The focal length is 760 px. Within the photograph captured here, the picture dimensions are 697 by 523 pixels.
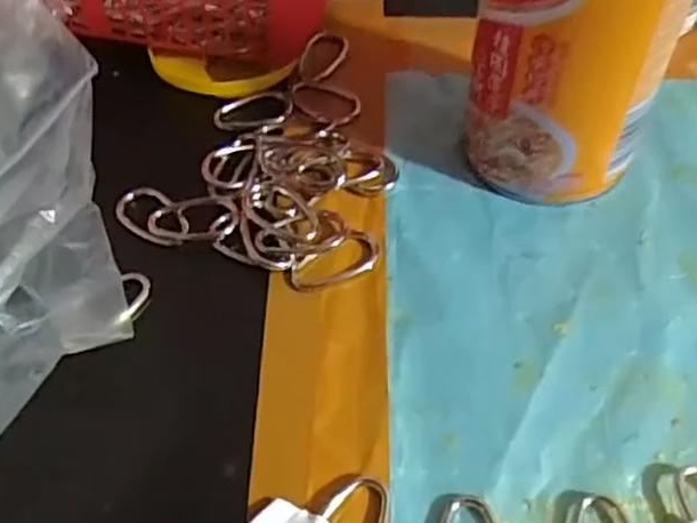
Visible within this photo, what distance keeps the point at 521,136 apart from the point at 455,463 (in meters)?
0.113

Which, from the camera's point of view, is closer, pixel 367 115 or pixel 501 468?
pixel 501 468

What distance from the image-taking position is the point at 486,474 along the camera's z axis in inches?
8.89

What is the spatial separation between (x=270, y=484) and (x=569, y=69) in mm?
156

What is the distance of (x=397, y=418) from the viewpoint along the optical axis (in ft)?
0.777

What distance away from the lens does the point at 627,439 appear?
0.231 meters

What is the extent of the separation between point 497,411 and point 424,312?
4.2 cm

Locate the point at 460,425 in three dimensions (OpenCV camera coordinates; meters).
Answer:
(0.034, 0.050, 0.235)

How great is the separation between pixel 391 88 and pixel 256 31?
63 millimetres

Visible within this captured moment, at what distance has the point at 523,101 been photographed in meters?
0.253

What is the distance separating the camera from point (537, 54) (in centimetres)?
23.8

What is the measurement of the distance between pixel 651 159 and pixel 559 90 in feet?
0.244

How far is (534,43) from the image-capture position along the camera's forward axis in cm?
23.6

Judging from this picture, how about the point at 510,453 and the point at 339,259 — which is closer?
the point at 510,453

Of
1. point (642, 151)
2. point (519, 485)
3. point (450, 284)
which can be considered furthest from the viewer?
point (642, 151)

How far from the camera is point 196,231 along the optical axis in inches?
11.19

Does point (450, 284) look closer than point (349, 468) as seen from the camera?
No

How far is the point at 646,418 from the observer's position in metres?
0.235

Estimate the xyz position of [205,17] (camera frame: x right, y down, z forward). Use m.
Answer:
(-0.057, -0.098, 0.304)

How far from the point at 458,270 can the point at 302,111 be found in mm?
103

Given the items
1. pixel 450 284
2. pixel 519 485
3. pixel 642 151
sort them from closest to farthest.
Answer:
pixel 519 485 → pixel 450 284 → pixel 642 151

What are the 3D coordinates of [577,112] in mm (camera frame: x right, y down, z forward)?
(74, -48, 251)

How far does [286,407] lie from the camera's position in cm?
24.3
